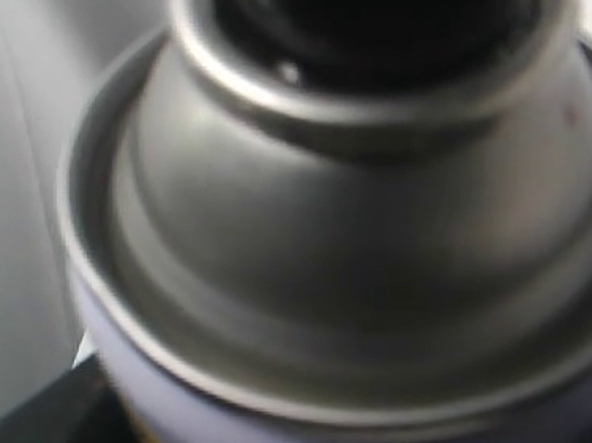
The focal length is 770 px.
Of the surface at (11, 379) and the surface at (26, 2), the camera is farther from the surface at (11, 379).
In camera coordinates, the surface at (93, 51) has a depth of 73.7 centimeters.
The z-distance from the camera to the surface at (22, 139) is 78.1 centimeters.
The depth at the surface at (56, 364) is 99.5 centimeters.
